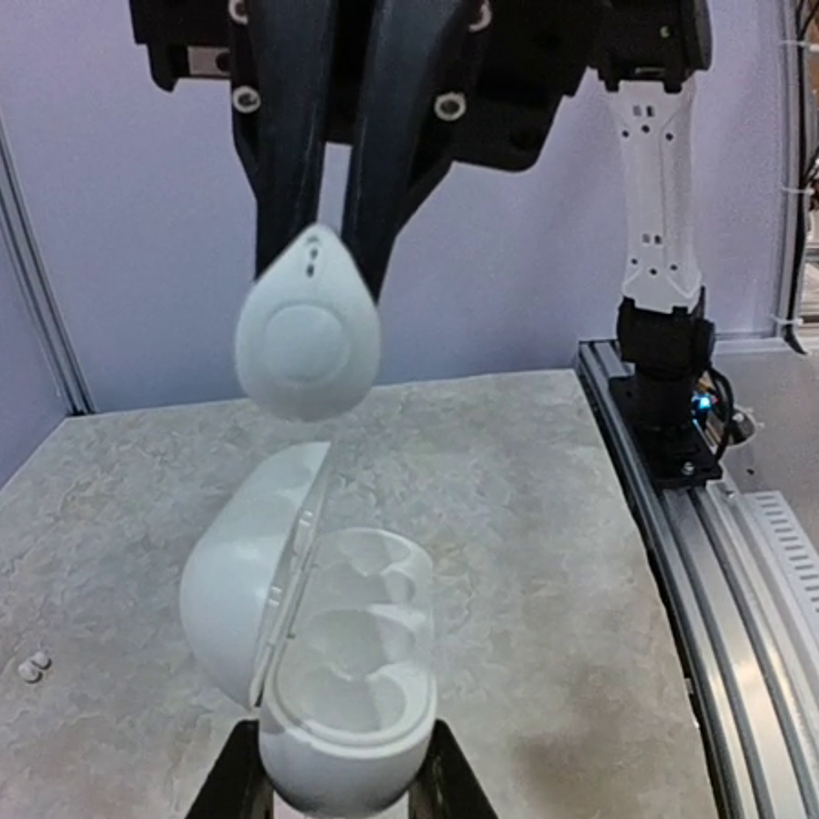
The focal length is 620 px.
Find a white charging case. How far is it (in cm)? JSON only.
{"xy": [303, 624], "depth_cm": 8.9}
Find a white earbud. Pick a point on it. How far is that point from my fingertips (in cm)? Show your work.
Where the fingertips would meet: at (340, 750), depth ~ 9.3 cm
White earbud: at (309, 323), depth ~ 6.3 cm
Ahead = object depth - fingertip depth = 6.3 - 9.3 = -3.0 cm
Right of the fingertips ~ -0.3 cm
Down from the fingertips ~ -6.3 cm
Distance = sqrt(ahead**2 + right**2 + down**2) = sqrt((-3.0)**2 + (-0.3)**2 + (-6.3)**2) = 7.0 cm
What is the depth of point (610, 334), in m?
0.737
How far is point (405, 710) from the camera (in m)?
0.075
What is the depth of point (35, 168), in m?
0.739
